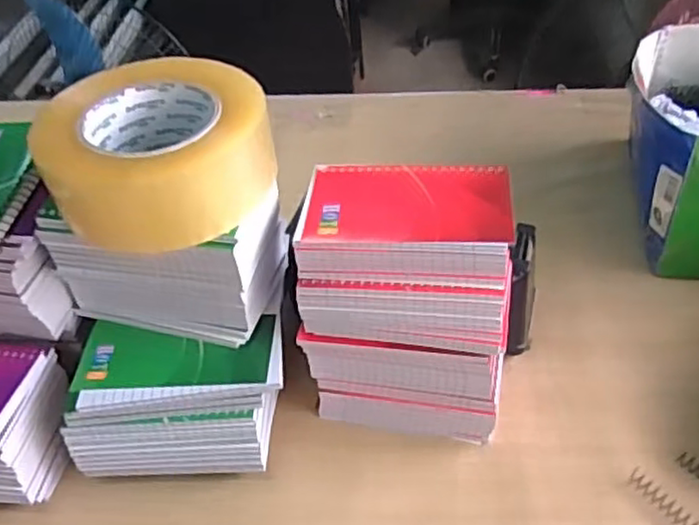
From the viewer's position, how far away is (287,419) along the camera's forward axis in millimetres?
528

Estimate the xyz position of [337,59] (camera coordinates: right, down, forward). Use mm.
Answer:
(-38, -689, 2347)

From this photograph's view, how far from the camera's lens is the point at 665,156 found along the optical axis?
559 mm

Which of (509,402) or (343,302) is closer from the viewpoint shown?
(343,302)

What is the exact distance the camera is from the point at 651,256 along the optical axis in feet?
2.00

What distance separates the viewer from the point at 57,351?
50.1cm

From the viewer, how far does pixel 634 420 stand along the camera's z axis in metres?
0.50

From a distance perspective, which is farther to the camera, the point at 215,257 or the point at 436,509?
the point at 436,509

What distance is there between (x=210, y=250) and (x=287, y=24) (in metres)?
2.04

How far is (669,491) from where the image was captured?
1.485ft

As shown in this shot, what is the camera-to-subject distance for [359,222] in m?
0.43

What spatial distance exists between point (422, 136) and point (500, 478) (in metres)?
0.45

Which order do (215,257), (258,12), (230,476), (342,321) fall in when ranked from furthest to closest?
1. (258,12)
2. (230,476)
3. (342,321)
4. (215,257)

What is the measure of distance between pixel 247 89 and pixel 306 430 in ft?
0.84

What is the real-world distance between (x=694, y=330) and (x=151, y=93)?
0.46 meters

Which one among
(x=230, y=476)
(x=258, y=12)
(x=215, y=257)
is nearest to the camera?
(x=215, y=257)

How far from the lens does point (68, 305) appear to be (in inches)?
19.64

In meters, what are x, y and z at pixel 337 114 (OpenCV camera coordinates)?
(-0.014, -0.183, 0.855)

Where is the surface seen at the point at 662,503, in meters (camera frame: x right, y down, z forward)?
(0.210, 0.162, 0.446)

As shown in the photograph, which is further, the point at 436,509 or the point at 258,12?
the point at 258,12

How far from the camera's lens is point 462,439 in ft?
1.66

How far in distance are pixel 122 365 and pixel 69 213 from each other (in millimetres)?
119

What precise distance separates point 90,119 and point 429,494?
0.33m
